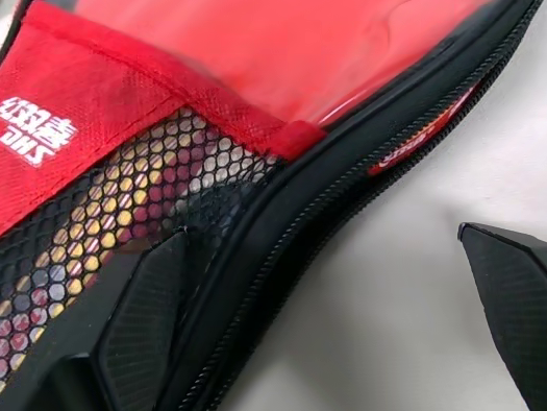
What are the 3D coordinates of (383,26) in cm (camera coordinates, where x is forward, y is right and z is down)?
(11.0, 3.0, -4.9)

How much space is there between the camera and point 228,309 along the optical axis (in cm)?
9.3

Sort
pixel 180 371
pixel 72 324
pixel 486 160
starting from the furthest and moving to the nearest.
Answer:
pixel 486 160
pixel 180 371
pixel 72 324

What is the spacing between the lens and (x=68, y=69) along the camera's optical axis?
0.132 meters

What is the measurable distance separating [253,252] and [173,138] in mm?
42

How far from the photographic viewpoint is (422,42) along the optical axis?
0.103 metres

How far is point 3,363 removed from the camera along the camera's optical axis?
98 millimetres

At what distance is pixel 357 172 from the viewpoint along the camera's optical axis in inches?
3.85

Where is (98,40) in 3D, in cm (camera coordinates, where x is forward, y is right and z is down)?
(13.3, -5.7, -5.3)

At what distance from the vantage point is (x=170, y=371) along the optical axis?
91 millimetres

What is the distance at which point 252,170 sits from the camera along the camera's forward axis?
0.101 meters

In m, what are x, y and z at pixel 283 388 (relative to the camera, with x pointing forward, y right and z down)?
(0.111, 0.003, 0.049)

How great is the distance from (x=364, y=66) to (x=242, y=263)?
2.32 inches

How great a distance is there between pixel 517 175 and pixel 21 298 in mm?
143

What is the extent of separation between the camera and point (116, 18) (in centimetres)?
14.1

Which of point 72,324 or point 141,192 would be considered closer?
point 72,324

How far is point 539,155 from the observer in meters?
0.123

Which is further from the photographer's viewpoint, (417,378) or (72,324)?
(417,378)

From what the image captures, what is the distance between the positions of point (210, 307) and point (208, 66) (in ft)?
0.224

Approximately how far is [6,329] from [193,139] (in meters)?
0.067

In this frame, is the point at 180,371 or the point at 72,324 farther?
the point at 180,371

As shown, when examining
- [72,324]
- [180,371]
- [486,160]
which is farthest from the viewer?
[486,160]
